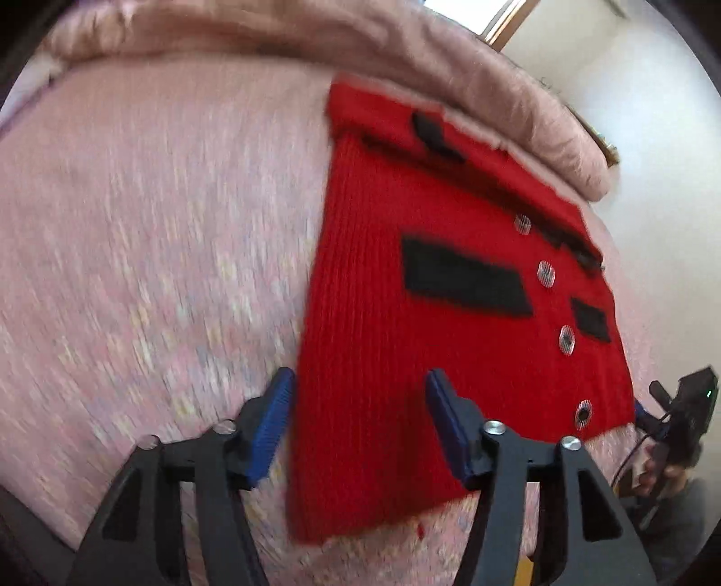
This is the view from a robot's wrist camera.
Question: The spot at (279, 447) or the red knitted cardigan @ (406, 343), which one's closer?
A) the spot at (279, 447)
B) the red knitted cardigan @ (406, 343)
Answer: A)

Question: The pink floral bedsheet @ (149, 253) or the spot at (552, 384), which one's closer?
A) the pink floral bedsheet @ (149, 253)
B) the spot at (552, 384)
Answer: A)

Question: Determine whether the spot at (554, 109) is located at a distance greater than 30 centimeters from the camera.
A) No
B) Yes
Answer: B)

